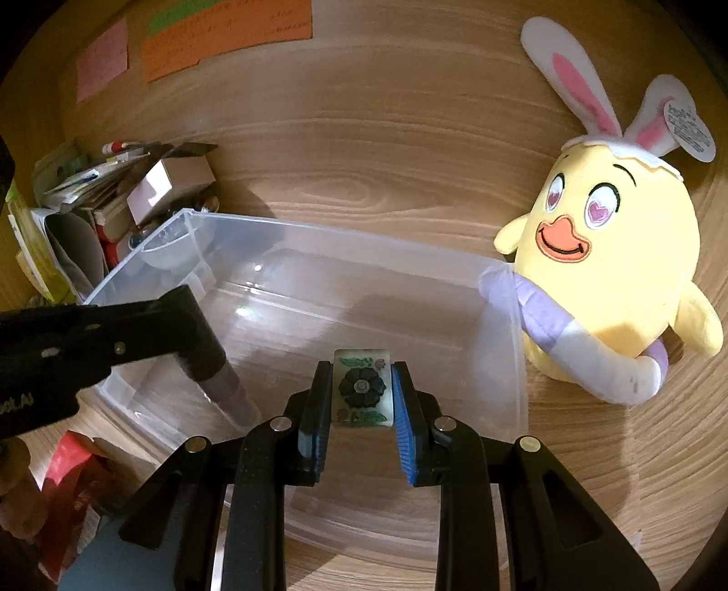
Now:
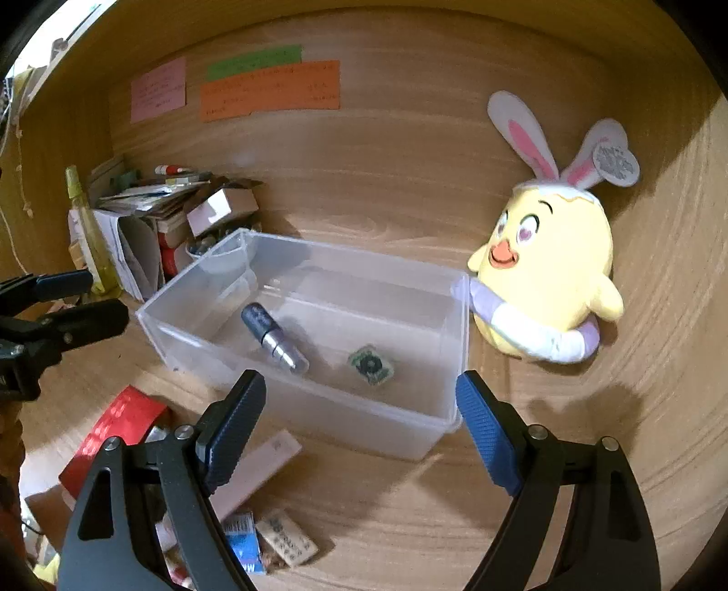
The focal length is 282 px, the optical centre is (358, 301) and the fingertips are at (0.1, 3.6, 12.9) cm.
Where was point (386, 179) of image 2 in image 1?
[380, 129]
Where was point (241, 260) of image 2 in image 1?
[191, 250]
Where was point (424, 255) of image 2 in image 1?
[436, 232]
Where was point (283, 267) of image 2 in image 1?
[248, 254]
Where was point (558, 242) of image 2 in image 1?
[642, 229]
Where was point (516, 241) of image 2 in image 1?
[585, 222]
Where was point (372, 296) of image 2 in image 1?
[367, 291]
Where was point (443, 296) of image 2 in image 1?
[467, 290]
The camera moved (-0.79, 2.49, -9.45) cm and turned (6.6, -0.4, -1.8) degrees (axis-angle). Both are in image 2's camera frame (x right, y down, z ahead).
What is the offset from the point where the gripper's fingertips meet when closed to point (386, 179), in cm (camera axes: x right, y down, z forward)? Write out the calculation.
Same point in image 1: (380, 129)
Lens distortion: too large to triangulate
Depth by eye ≈ 31.6 cm
Right of the camera ≈ 3.3 cm
Down from the camera ≈ -14.7 cm
From the fingertips = (right, down, depth) - fingertips = (3.3, -14.7, 31.6) - (0.1, 3.6, 12.9) = (3.2, -18.3, 18.7) cm
Would closing now pinch that exact spot? no
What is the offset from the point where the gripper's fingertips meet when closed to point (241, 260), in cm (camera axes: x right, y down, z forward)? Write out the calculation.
Same point in image 1: (191, 250)
Lens distortion: too large to triangulate
Depth by eye ≈ 31.6 cm
Right of the camera ≈ -14.1 cm
Down from the camera ≈ -5.0 cm
From the fingertips = (right, down, depth) - fingertips = (-14.1, -5.0, 31.6) - (0.1, 3.6, 12.9) = (-14.2, -8.6, 18.7) cm
Would closing now pinch that exact spot? no
